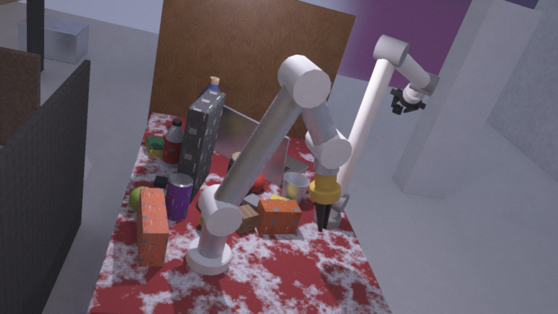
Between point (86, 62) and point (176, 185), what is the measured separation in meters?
0.801

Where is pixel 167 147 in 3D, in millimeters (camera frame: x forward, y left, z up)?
(1345, 364, 30)

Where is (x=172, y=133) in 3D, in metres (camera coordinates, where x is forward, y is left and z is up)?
(1.325, 0.344, 0.075)

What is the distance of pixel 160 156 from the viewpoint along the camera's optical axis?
1418 millimetres

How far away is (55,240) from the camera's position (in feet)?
4.980

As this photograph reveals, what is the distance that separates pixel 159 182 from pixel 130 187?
8.6cm

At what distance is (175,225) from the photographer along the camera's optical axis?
1.128 meters

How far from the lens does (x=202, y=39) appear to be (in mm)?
1605

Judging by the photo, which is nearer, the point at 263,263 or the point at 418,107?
the point at 263,263

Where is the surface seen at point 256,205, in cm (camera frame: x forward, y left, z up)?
(122.7, 6.6, -14.4)

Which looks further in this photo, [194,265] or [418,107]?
[418,107]

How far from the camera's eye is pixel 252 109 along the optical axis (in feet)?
5.834

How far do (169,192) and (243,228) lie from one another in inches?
9.01

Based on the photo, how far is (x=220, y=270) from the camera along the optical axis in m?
1.003

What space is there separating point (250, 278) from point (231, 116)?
1.955 feet

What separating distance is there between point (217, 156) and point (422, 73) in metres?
0.769

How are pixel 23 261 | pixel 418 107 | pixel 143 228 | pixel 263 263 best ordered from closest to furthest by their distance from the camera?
pixel 143 228 → pixel 263 263 → pixel 23 261 → pixel 418 107

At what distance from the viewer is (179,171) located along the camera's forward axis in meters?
1.190

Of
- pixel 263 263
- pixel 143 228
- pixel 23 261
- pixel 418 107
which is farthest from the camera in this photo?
pixel 418 107

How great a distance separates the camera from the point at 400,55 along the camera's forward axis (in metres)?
1.038

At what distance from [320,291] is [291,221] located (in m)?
0.228

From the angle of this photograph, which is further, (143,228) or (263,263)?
(263,263)

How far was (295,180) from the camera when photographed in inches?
54.88
